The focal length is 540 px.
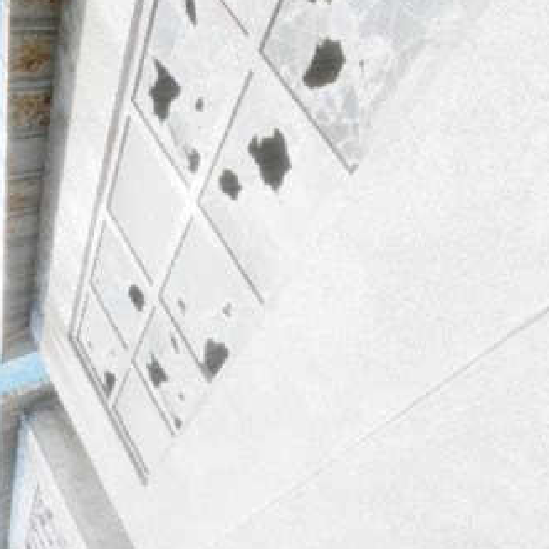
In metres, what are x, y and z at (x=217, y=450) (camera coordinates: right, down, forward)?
(-0.47, 1.46, 4.21)

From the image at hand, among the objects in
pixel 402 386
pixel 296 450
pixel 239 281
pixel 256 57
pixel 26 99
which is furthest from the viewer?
pixel 26 99

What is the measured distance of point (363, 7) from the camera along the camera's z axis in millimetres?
7154

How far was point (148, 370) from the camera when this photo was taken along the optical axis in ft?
26.3

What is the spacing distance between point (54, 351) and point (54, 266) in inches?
57.4

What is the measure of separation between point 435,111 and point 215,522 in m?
3.82

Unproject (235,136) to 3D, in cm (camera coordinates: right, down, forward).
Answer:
(-52, -172, 746)

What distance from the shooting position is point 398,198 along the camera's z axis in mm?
2472

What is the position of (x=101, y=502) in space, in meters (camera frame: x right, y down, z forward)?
(-3.13, 4.13, 9.06)

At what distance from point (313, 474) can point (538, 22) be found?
8.44 feet

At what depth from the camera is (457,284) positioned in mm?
2312

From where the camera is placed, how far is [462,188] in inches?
88.0

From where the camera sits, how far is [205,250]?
31.0 feet

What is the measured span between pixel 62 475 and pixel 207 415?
20.9 ft

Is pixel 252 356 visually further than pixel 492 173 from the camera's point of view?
Yes

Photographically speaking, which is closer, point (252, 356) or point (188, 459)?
point (252, 356)

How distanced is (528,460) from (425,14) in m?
7.44

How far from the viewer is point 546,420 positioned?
2.10m

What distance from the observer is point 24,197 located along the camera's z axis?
5.80 m

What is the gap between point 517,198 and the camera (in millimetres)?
2073

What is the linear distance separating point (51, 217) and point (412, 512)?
4.84 metres

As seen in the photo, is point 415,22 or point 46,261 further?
point 415,22

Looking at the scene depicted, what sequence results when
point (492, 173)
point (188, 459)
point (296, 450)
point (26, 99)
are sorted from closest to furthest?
1. point (492, 173)
2. point (296, 450)
3. point (188, 459)
4. point (26, 99)
